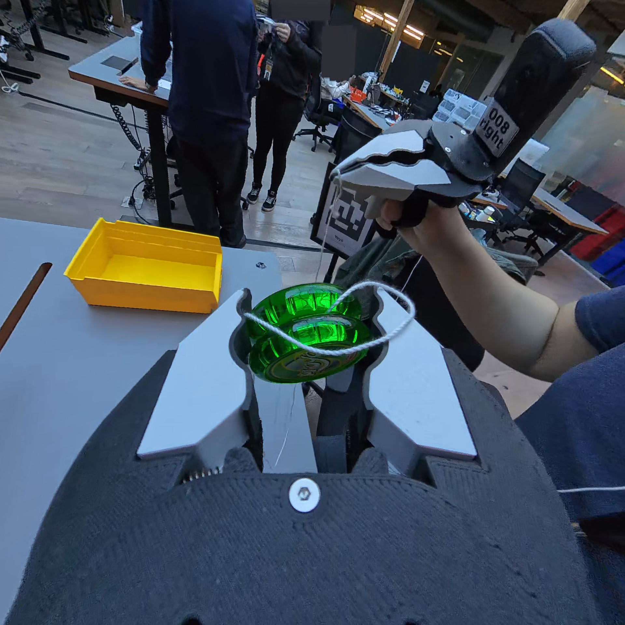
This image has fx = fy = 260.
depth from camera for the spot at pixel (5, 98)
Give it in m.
2.437m

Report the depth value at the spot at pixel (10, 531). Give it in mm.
359mm

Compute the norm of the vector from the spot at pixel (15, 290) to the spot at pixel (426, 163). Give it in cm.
82.5cm

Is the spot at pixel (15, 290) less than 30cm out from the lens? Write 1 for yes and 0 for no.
0

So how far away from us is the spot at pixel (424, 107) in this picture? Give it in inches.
175.8in

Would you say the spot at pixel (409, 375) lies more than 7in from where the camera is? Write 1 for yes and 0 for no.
0

